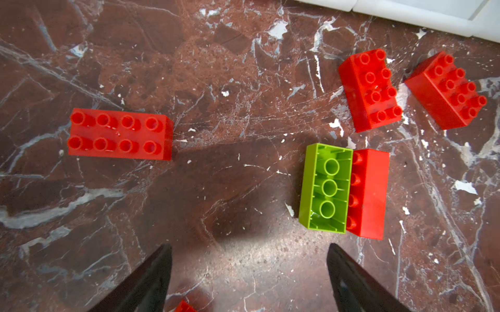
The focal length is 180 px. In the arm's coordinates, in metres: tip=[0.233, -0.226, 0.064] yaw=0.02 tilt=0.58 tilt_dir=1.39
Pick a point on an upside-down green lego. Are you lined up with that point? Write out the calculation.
Upside-down green lego: pixel (325, 189)
Spot straight below the gripper: (238, 225)
Error right in the picture ≈ 0.072 m
Error up in the picture ≈ 0.030 m
Picture right, in the arm's axes = (cos(yaw), sin(yaw)) = (cos(0.02), sin(0.02)) = (1.000, 0.020)
Picture up, in the arm's axes = (-sin(yaw), cos(yaw)) = (-0.020, 1.000)
Move = error right × picture right + error up × picture up = 0.072 × (1.000, 0.020) + 0.030 × (-0.020, 1.000) = (0.071, 0.031) m
New position = tip + move = (0.233, -0.226) + (0.071, 0.031) = (0.304, -0.195) m
Distance to move = √(0.071² + 0.031²) = 0.077 m
Lined up (within 0.02 m)? 0.077 ≥ 0.02, so no
